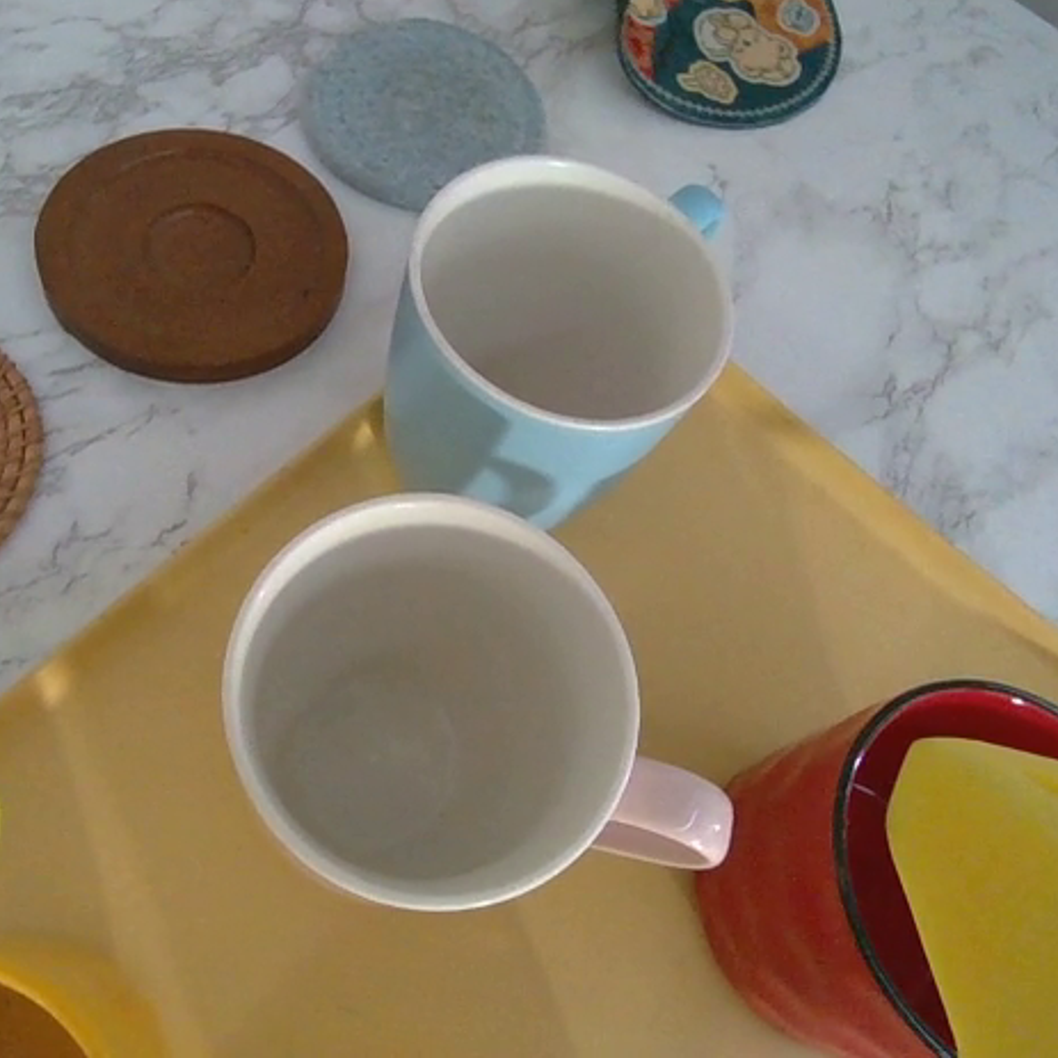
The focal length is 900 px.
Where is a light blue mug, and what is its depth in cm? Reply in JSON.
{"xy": [563, 327], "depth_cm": 27.8}
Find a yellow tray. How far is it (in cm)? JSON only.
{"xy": [803, 579], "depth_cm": 31.6}
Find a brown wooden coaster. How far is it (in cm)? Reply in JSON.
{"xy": [190, 252], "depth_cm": 32.2}
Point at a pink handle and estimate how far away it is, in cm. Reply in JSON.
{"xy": [675, 814], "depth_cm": 18.4}
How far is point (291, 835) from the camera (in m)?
0.156
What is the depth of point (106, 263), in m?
0.312
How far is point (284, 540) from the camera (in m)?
0.287
